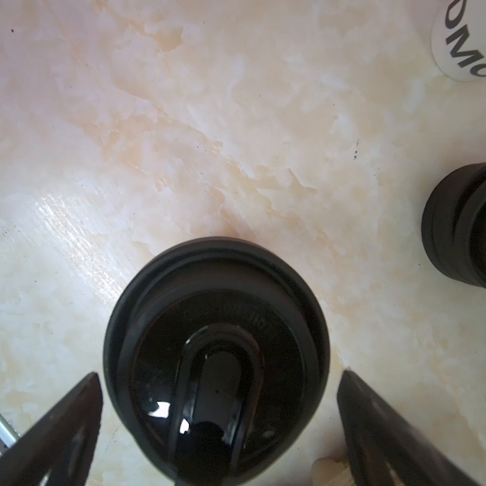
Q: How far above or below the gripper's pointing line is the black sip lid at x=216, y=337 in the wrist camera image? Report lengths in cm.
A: 1.6 cm up
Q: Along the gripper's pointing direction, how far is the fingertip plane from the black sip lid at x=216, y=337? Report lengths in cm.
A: 0.6 cm
